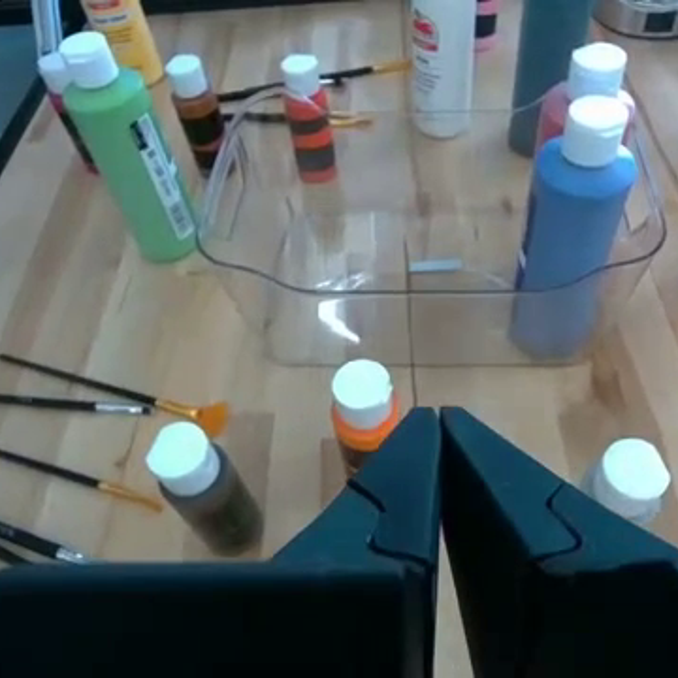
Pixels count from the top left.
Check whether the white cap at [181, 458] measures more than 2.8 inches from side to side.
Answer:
nope
